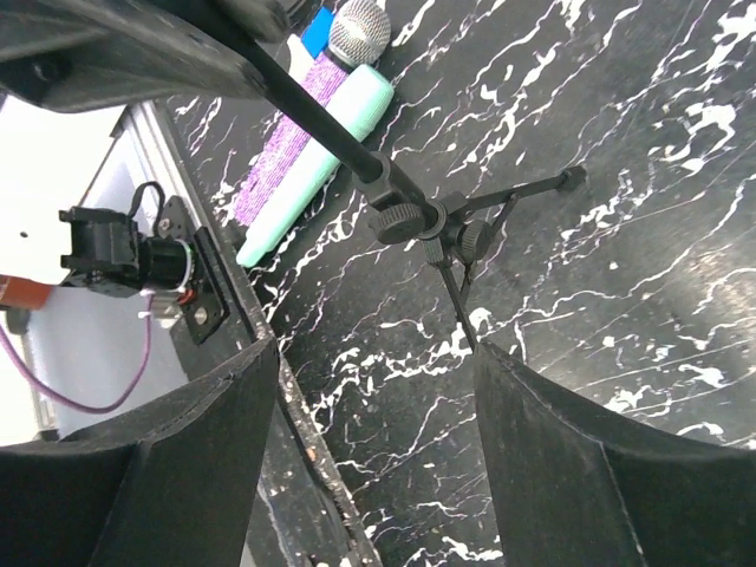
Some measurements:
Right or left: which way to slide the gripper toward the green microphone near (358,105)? Left
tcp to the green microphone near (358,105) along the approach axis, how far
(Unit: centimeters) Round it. 29 cm
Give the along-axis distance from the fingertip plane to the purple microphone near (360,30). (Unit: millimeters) 331 mm
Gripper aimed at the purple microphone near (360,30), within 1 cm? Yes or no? No
